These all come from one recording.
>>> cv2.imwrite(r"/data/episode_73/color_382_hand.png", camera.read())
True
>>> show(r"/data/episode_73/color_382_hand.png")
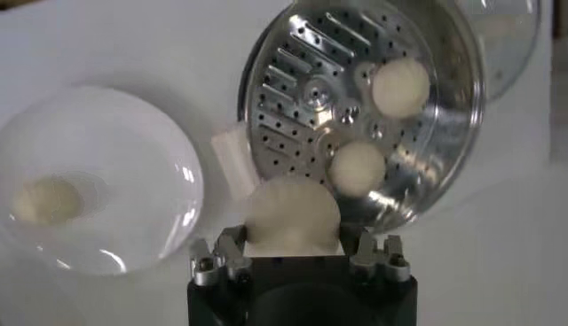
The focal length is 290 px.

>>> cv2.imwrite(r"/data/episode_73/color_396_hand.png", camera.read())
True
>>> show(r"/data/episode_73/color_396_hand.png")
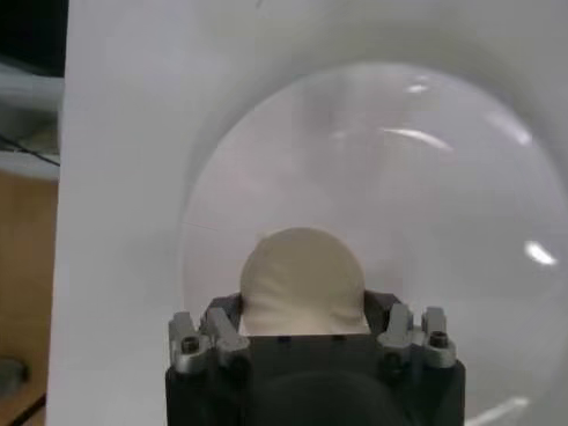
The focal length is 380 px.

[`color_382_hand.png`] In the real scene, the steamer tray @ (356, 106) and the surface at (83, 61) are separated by 40.9 cm, point to point.
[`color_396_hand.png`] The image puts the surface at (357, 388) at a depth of 13.0 cm.
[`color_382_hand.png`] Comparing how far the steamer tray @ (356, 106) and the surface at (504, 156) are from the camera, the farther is the surface at (504, 156).
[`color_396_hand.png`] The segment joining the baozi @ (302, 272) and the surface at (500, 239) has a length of 19.0 cm.
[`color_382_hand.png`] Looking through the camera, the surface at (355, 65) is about 38.6 cm away.
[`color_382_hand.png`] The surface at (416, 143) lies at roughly 43.9 cm from the camera.
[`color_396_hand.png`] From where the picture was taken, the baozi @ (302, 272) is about 22.9 cm away.
